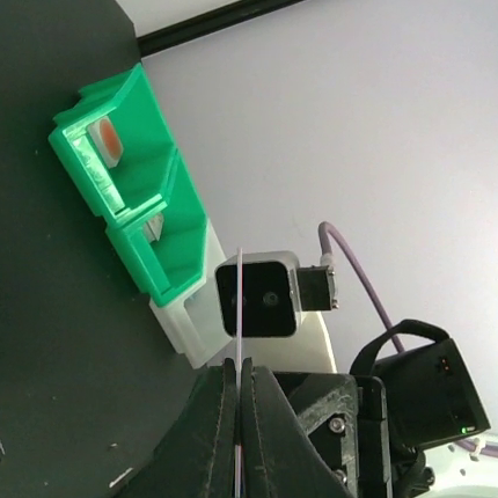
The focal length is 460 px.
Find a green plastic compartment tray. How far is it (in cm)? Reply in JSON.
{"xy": [149, 181], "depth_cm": 53.2}
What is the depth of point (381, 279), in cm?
77.5
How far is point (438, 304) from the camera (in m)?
0.751
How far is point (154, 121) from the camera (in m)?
0.594
